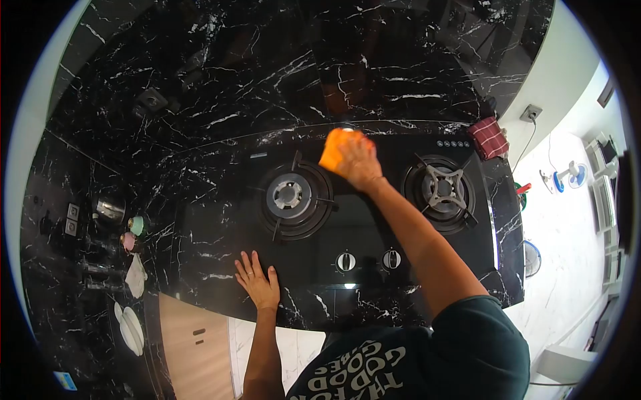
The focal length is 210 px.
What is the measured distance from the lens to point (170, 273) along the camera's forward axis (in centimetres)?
58.1

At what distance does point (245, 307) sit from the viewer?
50.5cm

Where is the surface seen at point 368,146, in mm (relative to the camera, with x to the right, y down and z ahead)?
(137, -154, 545)

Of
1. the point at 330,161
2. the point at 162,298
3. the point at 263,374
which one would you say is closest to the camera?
the point at 263,374

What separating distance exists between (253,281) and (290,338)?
3.474 feet

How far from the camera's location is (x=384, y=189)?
16.86 inches

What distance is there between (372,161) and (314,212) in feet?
0.67

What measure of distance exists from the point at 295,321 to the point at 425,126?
0.68 meters

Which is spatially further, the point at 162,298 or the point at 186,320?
the point at 186,320

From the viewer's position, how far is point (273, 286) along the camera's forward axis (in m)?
0.48

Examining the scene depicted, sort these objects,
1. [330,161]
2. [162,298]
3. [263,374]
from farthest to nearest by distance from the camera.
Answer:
[162,298] → [330,161] → [263,374]

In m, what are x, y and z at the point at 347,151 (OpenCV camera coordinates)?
(0.077, -0.138, 0.541)

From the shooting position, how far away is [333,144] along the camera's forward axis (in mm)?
556

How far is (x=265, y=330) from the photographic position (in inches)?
15.07

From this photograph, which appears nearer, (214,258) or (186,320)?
(214,258)

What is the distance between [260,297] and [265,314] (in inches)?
1.91

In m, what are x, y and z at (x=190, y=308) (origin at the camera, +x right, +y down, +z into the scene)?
(-0.730, 0.604, 0.878)

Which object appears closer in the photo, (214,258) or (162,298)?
(214,258)

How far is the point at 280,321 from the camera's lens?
47.4 centimetres

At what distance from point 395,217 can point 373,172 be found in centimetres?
15.1

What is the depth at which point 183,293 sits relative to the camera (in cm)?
54.7

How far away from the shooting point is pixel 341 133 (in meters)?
0.57

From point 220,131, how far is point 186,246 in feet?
1.46
